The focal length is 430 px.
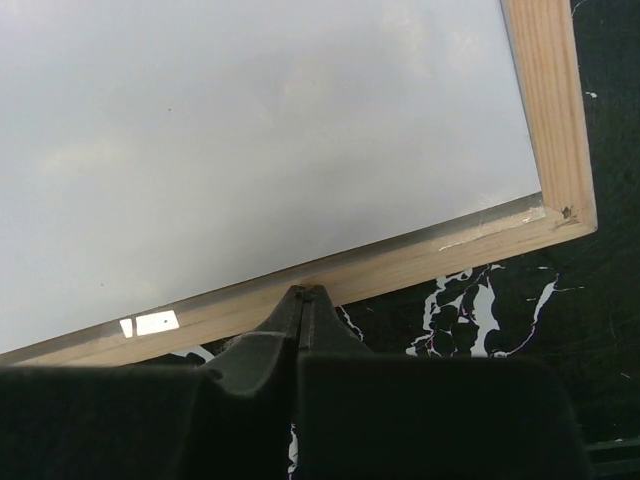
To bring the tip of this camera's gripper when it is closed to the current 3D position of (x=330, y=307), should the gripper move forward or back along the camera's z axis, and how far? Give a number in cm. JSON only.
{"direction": "back", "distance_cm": 3.0}

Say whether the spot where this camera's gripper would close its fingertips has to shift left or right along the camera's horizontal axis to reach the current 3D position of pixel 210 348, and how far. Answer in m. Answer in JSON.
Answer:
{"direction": "left", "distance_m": 0.040}

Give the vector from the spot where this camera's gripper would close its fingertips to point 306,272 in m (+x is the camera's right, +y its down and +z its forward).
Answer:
(0.000, -0.007, 0.013)

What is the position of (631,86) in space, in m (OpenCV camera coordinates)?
(0.098, -0.048, 0.134)

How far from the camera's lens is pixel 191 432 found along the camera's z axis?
0.040m

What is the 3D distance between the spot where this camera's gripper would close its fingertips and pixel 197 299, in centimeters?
4.7

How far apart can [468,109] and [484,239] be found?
0.045 m

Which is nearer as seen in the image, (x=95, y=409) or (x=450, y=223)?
(x=95, y=409)

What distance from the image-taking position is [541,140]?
140mm

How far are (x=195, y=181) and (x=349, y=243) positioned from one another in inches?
2.32

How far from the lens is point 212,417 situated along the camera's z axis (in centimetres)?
4.5

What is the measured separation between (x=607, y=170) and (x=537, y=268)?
0.137 ft

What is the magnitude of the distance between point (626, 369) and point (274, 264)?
0.155 m

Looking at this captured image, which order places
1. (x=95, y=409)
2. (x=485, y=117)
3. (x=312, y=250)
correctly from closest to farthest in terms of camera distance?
(x=95, y=409)
(x=485, y=117)
(x=312, y=250)

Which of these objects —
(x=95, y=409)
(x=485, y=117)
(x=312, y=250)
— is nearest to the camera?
(x=95, y=409)

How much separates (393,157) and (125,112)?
0.301 feet

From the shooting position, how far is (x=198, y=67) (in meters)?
0.140

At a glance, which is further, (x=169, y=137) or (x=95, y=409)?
(x=169, y=137)

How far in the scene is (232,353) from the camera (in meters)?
0.086

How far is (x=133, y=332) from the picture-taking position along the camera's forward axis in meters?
0.176

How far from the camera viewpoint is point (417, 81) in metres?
0.137

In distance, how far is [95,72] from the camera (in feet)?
0.470

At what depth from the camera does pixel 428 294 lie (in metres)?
0.172

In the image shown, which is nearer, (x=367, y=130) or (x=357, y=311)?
(x=367, y=130)

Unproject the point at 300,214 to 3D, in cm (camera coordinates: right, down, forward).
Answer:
(-0.7, -0.9, 15.5)

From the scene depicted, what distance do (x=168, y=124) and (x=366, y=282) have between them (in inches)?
3.50

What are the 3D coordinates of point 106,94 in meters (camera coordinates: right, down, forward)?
(-0.071, -0.049, 0.146)
